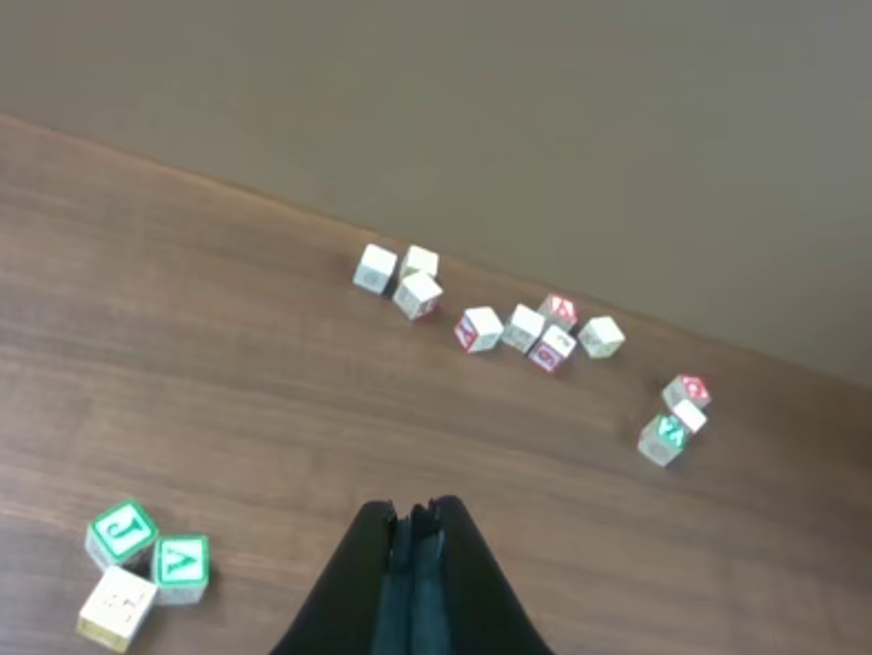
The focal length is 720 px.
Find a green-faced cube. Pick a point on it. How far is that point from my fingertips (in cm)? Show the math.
Where the fingertips would meet: at (409, 538), depth ~ 9.5 cm
Green-faced cube: at (120, 536), depth ~ 42.3 cm
Forward = object depth - fingertip depth = 42.3 - 9.5 = 32.8 cm
Right of the fingertips ~ -17.4 cm
Down from the fingertips ~ 11.5 cm
Distance = sqrt(forward**2 + right**2 + down**2) = sqrt(32.8**2 + (-17.4)**2 + 11.5**2) = 38.9 cm
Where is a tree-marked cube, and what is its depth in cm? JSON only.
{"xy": [378, 260], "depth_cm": 67.5}
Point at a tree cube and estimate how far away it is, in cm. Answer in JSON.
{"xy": [600, 336], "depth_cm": 73.1}
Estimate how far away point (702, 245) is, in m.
0.758
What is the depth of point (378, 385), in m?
0.612
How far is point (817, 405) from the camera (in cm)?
84.0
